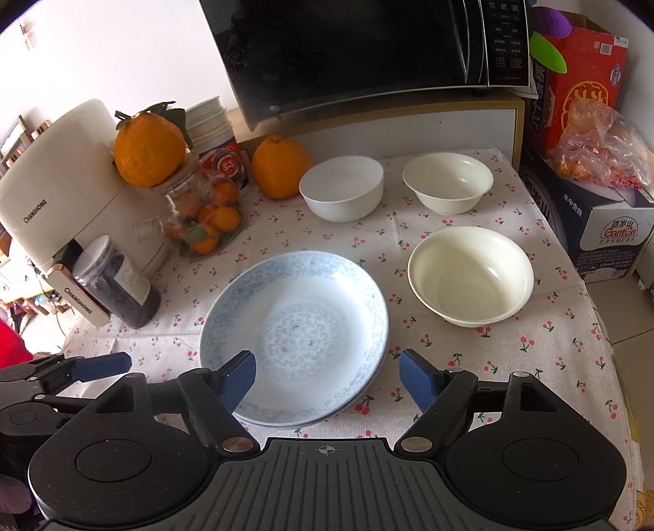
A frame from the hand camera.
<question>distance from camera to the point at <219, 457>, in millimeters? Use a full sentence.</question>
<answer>Measured from the camera, the point at <219, 457> is 53 mm away.</answer>
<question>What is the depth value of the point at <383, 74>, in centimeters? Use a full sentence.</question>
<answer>The depth of the point at <383, 74> is 34.9 cm.</answer>
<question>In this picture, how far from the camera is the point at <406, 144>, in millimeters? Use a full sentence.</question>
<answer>The distance between the lens and the point at <406, 144> is 472 mm.</answer>
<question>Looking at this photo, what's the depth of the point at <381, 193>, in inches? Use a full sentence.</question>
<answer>The depth of the point at <381, 193> is 14.3 in.</answer>
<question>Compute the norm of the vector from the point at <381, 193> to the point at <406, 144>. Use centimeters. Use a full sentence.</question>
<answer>In the real scene, the point at <381, 193> and the point at <406, 144> are separated by 17.8 cm, point to point.</answer>
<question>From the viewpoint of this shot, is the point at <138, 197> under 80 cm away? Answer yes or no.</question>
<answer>yes</answer>
